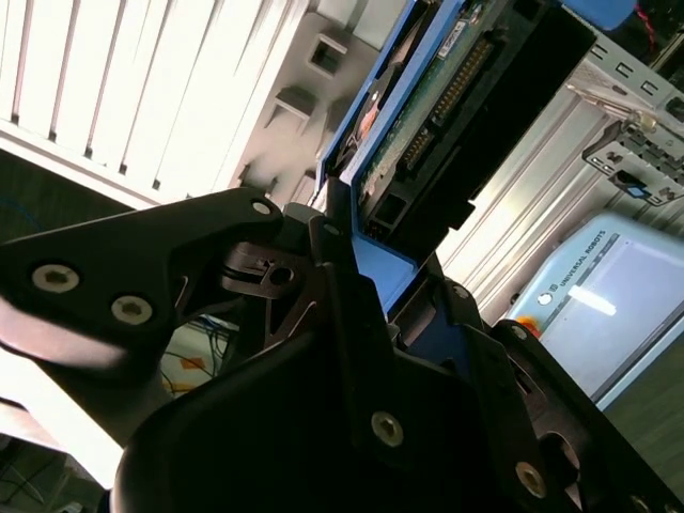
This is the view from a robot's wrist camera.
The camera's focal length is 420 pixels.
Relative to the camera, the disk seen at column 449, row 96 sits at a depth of 11.5cm.
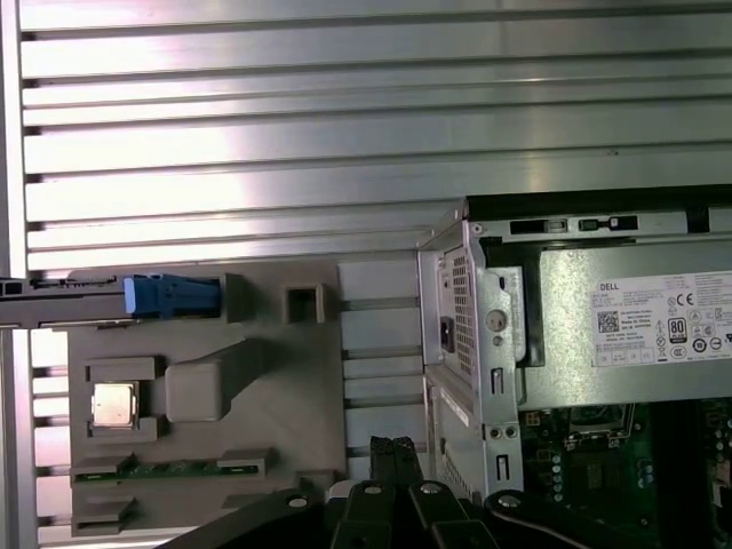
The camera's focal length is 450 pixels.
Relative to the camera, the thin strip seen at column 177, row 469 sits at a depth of 34.3cm.
